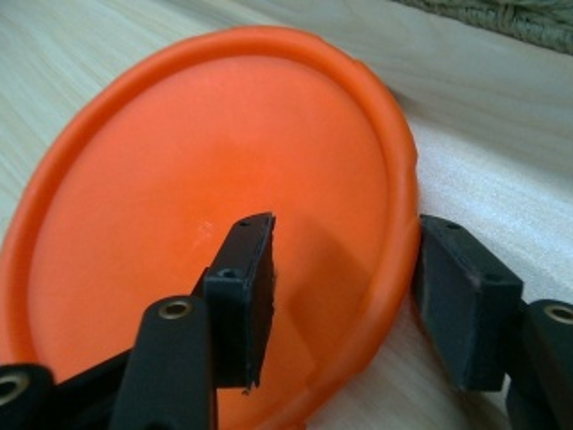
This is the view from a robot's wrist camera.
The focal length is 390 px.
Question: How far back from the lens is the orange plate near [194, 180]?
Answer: 15.1 centimetres

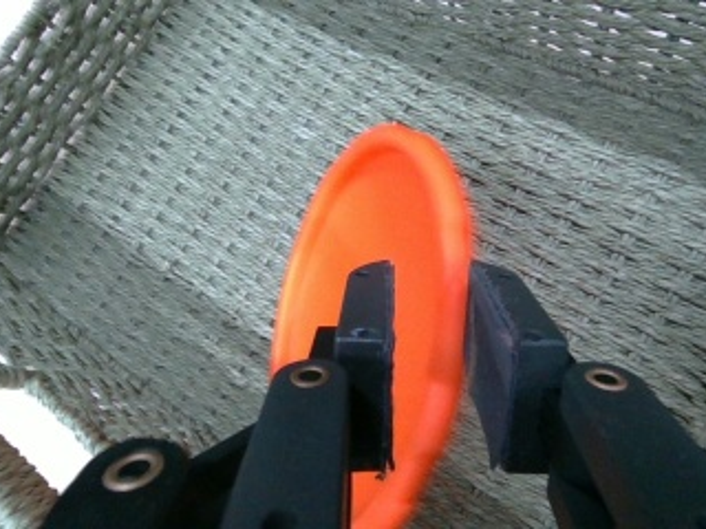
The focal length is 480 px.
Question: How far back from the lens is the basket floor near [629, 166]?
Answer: 21.3 centimetres

